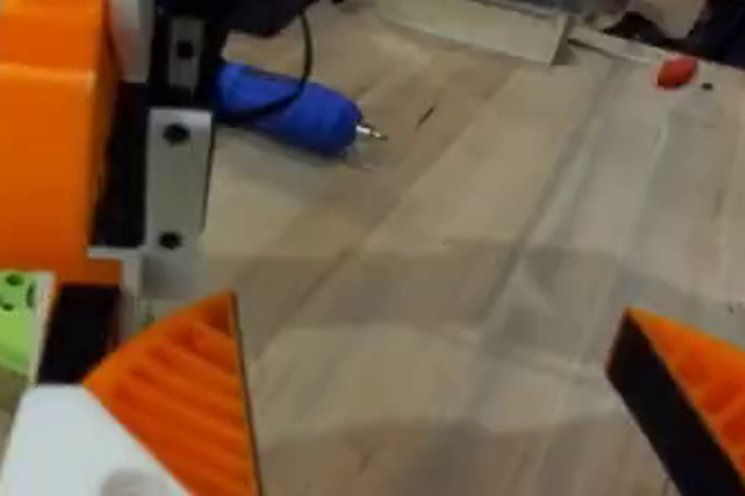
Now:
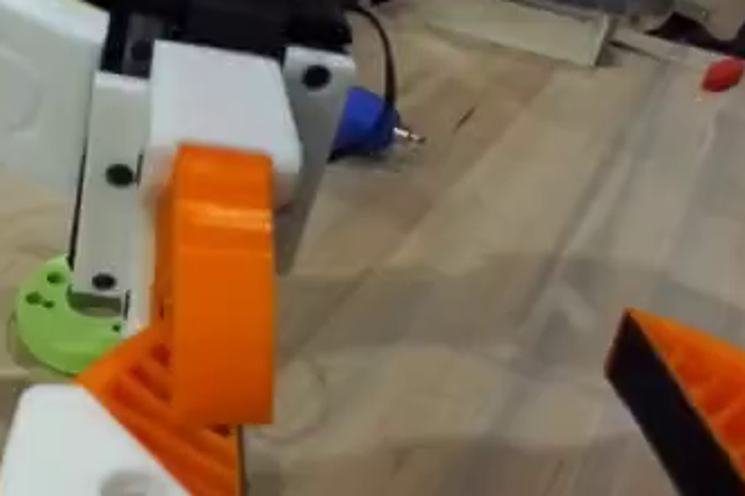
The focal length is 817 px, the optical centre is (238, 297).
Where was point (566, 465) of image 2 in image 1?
[529, 460]
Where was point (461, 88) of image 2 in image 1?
[421, 86]
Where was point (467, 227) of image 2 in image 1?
[430, 224]
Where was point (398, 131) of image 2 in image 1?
[360, 128]
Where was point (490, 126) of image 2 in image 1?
[451, 124]
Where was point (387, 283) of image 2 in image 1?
[350, 281]
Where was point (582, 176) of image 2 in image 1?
[541, 172]
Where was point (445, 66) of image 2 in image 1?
[405, 63]
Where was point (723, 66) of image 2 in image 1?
[676, 64]
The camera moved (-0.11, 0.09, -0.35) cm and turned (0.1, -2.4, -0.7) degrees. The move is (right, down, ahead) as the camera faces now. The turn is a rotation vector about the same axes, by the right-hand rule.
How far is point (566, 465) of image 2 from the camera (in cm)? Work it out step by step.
Same point in image 1: (529, 460)
Lens distortion: small
Corrected for the turn = (529, 460) rotated by (-0.1, 2.4, 0.7) degrees = (566, 468)
Disparity in y = 468 - 465 = 3 px, too small to triangulate
Estimated depth: about 38.7 cm
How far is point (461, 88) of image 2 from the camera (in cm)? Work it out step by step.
Same point in image 1: (421, 86)
Lens distortion: small
Corrected for the turn = (421, 86) rotated by (-0.1, 2.4, 0.7) degrees = (460, 88)
Disparity in x = 460 - 461 = -1 px, too small to triangulate
Estimated depth: about 73.0 cm
